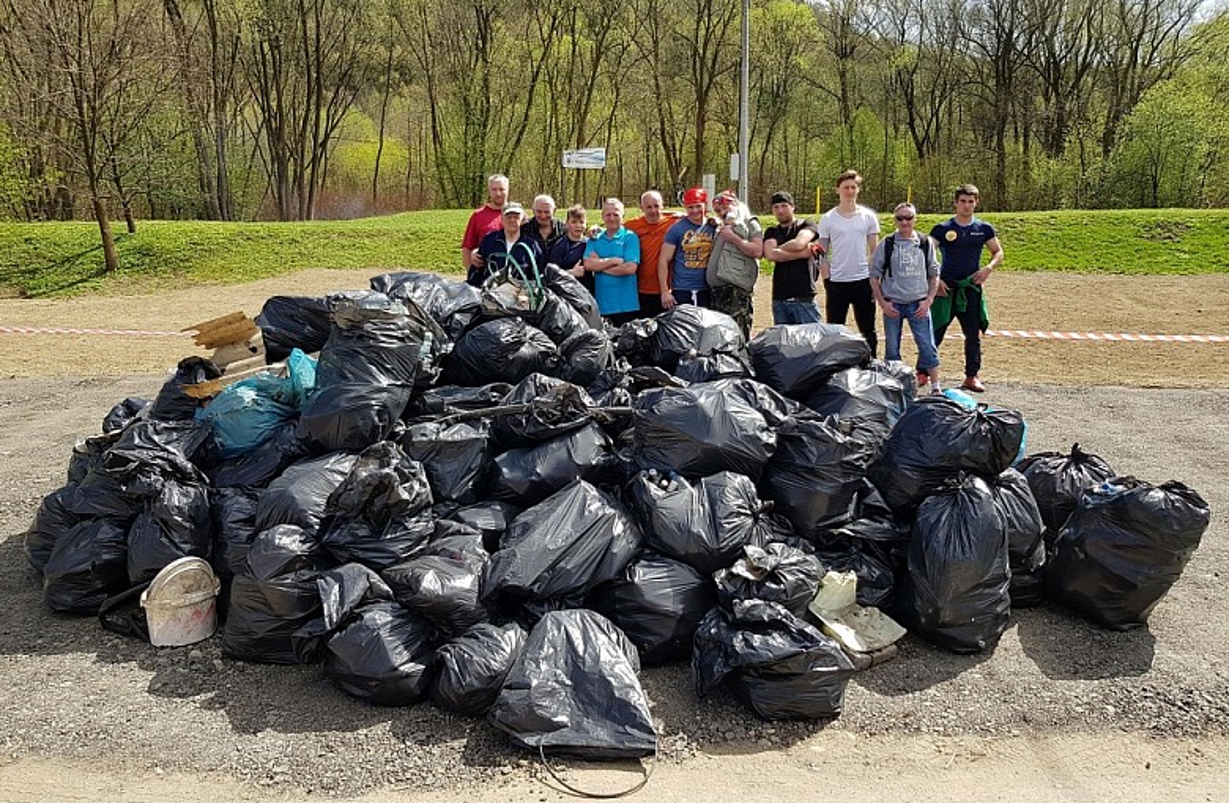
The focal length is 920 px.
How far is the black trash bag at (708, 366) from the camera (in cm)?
451.6
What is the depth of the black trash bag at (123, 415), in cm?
492.2
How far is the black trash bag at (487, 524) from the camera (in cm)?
376.6
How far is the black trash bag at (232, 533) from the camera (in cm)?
392.4
